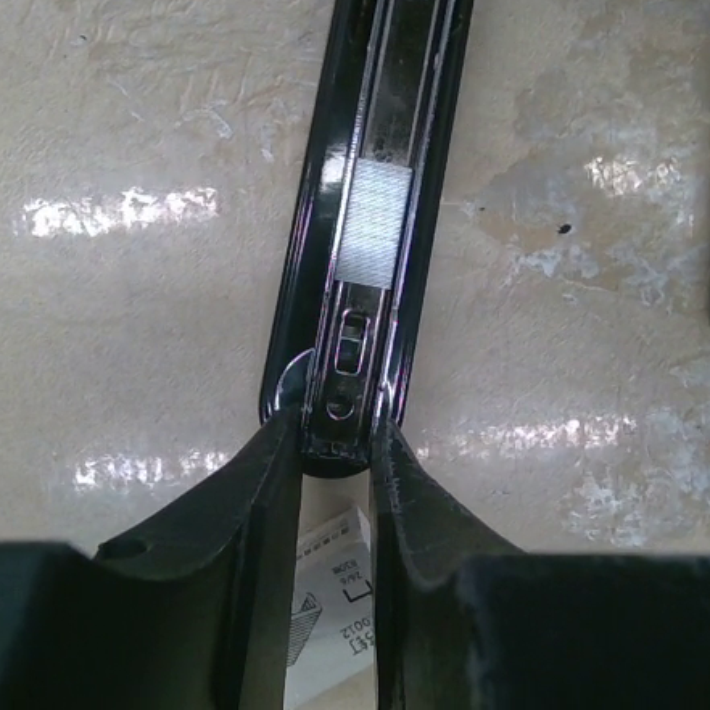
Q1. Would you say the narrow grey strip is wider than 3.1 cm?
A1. Nope.

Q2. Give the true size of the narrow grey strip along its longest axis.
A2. Approximately 3 cm.

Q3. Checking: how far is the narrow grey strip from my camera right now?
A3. Approximately 15 cm.

